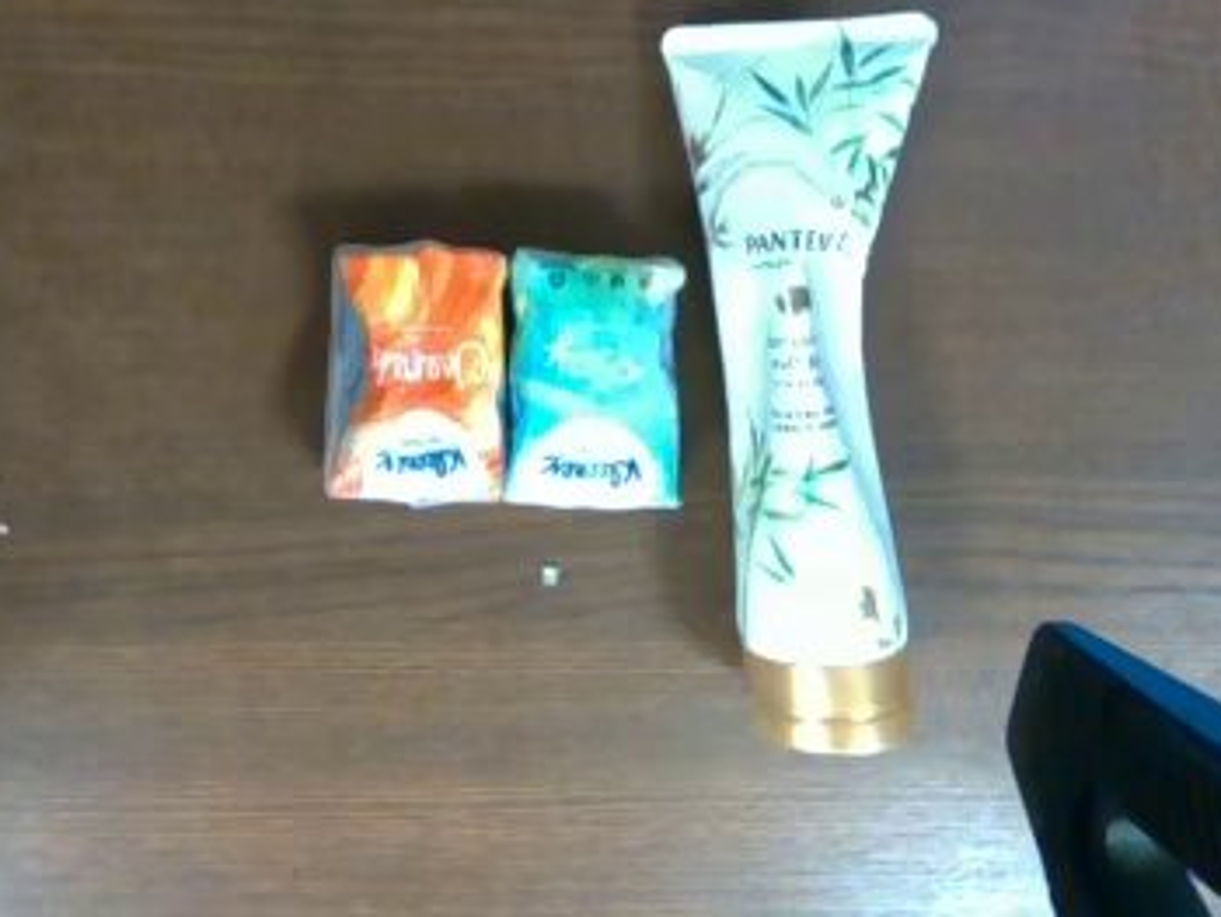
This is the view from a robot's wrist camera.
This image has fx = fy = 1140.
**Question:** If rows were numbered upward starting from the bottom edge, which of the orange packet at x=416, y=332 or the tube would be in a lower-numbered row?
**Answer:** The orange packet.

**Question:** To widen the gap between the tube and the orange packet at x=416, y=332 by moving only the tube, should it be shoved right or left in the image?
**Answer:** Right.

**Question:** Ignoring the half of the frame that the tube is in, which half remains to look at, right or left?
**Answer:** Left.

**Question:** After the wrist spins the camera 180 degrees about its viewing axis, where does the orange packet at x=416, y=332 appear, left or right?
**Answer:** Right.

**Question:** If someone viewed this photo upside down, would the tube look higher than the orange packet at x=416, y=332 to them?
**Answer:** No.

